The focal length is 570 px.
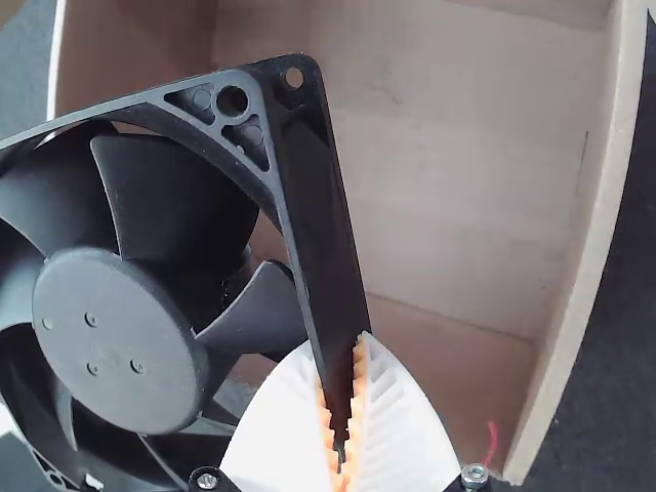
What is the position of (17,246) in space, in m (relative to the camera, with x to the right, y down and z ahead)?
(-0.100, -0.004, 0.151)

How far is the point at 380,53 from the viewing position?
20.4cm

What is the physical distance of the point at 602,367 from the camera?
0.200 m

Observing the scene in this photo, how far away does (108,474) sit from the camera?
178mm

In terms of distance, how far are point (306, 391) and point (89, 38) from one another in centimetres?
14.8

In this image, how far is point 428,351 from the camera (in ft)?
0.744

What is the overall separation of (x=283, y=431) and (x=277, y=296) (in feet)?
0.107

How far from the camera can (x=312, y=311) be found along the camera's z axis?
0.392ft

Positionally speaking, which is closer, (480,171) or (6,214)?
(6,214)

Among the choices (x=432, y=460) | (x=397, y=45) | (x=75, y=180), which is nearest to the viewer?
(x=432, y=460)

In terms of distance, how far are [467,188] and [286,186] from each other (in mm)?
111

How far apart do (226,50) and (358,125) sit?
0.236ft

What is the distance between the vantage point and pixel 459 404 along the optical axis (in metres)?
0.226

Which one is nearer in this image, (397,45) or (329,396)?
(329,396)

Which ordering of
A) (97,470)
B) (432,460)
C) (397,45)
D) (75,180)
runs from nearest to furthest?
(432,460) < (75,180) < (97,470) < (397,45)

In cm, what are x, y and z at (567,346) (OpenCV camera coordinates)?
(5.3, 2.0, 11.9)

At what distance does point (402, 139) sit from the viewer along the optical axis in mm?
211

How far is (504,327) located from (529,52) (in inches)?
4.18

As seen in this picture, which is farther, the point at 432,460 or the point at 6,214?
the point at 6,214

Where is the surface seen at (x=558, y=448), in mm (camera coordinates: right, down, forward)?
(97, 83, 217)

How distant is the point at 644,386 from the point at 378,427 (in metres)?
0.144

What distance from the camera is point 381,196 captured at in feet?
0.725

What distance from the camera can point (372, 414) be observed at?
117 mm
